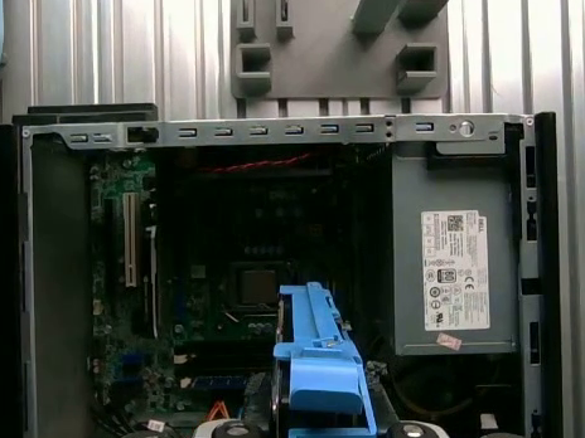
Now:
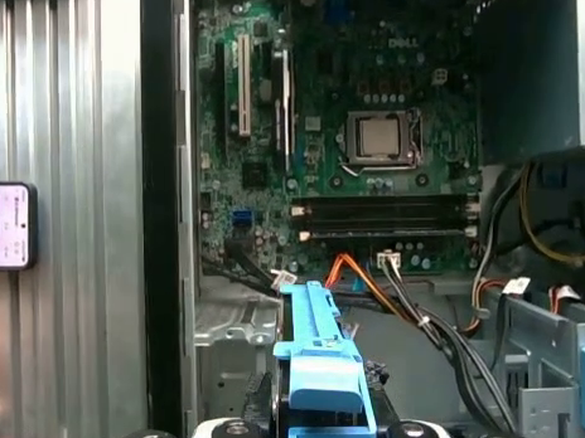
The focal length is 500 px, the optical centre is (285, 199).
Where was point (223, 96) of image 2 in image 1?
[113, 247]
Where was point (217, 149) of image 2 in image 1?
[108, 295]
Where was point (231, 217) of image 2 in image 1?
[121, 359]
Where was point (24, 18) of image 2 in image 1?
out of view
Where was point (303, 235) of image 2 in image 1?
[183, 382]
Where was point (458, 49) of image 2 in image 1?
[335, 201]
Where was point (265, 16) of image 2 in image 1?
[153, 170]
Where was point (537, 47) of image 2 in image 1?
[380, 234]
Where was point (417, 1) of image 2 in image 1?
hidden
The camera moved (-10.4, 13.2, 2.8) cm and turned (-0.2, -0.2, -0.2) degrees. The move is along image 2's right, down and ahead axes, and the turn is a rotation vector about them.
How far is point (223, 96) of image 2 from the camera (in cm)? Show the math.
Same point in image 1: (113, 247)
Lens distortion: small
Corrected for the turn = (113, 247) rotated by (0.2, 0.2, 0.2) degrees = (115, 245)
Parallax in y = 245 - 96 = 149 px
Pixels from centre = 245 - 199 = 46 px
Depth = (focal length · move down - pixels from centre · move ahead) / parallax = (500 · 13.2 - 46 · 2.8) / 149 = (6600 - 128.8) / 149 = 6471.2 / 149 = 43.4 cm
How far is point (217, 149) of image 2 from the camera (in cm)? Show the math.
Same point in image 1: (108, 295)
Lens distortion: small
Corrected for the turn = (108, 295) rotated by (0.2, 0.2, 0.2) degrees = (110, 292)
Parallax in y = 292 - 149 = 143 px
Pixels from centre = 292 - 199 = 93 px
Depth = (focal length · move down - pixels from centre · move ahead) / parallax = (500 · 13.2 - 93 · 2.8) / 143 = (6600 - 260.4) / 143 = 6339.6 / 143 = 44.3 cm
